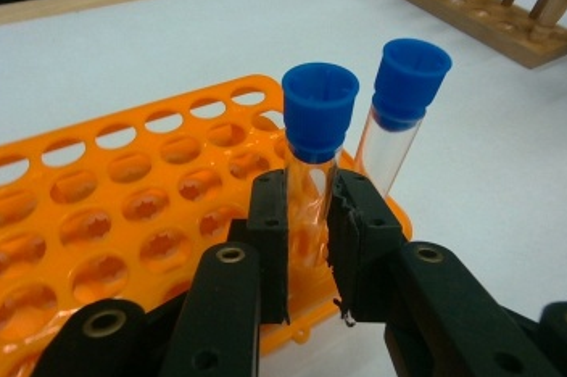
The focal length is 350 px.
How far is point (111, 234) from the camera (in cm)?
12.6
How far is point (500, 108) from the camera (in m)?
0.266
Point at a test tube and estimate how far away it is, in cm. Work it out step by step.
Location: (416, 63)
Edges: (361, 172), (424, 43)
Apparent span = sqrt((424 - 361)**2 + (172 - 43)**2) = 144 px
Real span ~ 3.5 cm
Depth = focal length * real span / apparent span = 350 * 3.5 / 144 = 8.5 cm
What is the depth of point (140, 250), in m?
0.123
